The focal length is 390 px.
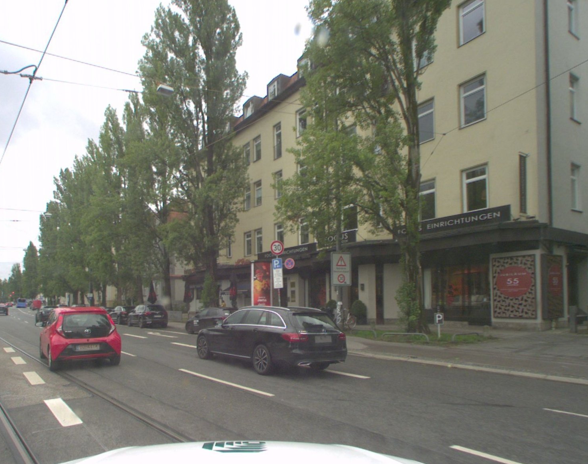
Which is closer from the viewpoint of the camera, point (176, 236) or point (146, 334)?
point (146, 334)

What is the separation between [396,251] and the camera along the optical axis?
22.3 metres

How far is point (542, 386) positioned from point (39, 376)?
9.89 meters

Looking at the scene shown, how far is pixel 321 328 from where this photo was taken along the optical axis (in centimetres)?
759

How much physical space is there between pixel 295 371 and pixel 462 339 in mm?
10347

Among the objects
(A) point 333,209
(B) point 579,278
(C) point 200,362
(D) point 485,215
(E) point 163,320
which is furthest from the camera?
(E) point 163,320

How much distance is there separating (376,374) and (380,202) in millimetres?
7291

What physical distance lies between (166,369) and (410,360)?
6625 millimetres

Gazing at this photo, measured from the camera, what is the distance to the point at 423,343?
46.1 ft

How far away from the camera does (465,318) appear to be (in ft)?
67.4

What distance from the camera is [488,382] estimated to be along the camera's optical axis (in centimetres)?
815

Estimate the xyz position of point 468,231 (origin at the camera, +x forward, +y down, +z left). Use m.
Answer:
(19.73, 0.14, -7.80)

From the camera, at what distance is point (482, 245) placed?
65.5ft

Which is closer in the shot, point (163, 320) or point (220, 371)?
point (220, 371)

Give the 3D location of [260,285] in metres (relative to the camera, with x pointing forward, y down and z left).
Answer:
(24.01, 3.28, 2.22)

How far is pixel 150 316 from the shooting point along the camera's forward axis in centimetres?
2404

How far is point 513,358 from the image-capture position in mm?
10955

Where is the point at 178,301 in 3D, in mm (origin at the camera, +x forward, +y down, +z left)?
(52450, 9633, 16533)

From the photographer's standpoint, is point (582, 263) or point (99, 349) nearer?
point (99, 349)

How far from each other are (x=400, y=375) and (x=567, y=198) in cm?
1650

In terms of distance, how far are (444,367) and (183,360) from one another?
21.8ft

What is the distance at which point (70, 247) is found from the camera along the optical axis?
59.1 m

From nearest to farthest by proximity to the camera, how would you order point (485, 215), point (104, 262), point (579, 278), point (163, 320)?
point (485, 215), point (579, 278), point (163, 320), point (104, 262)
